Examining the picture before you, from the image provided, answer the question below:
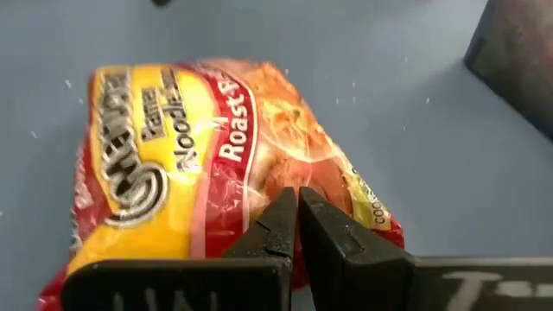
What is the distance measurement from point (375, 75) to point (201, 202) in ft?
0.528

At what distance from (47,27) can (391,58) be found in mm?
287

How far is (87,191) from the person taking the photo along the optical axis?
0.331 feet

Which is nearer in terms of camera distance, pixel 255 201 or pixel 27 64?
pixel 255 201

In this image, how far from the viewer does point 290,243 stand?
0.065 metres

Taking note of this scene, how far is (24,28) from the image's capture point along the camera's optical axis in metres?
0.236

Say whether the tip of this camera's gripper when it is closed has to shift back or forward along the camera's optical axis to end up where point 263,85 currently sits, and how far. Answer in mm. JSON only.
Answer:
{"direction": "forward", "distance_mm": 27}

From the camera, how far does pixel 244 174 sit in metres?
0.106

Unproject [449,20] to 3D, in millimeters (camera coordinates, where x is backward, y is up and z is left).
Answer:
(-257, 123, -162)

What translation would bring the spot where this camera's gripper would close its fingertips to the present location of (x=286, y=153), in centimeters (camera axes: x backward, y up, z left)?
(-0.5, 1.9, 0.6)

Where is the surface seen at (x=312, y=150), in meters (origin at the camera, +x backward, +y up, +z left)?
(-0.117, 0.001, -0.016)

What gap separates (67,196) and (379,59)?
218 mm

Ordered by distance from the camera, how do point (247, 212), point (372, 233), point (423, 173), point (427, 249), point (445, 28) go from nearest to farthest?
point (372, 233) → point (247, 212) → point (427, 249) → point (423, 173) → point (445, 28)

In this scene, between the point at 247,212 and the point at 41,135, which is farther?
the point at 41,135

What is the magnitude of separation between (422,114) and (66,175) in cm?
20.7

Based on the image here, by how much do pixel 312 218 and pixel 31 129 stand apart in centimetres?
17.4

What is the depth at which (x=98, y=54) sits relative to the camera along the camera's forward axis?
0.693 feet

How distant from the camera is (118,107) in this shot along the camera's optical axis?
118 millimetres

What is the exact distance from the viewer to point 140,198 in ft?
0.314

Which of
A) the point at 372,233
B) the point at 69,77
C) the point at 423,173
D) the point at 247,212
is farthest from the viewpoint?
the point at 69,77

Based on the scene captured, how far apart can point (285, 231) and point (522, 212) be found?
0.467 feet

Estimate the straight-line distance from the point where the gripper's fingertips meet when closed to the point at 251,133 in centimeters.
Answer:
3.4

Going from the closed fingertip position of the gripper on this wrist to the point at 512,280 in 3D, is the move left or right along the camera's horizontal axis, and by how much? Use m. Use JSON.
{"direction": "right", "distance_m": 0.019}

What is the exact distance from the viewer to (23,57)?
0.207 metres

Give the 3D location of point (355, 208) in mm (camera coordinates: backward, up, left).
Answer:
(-104, -20, -30)

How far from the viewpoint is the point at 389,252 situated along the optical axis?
0.060 metres
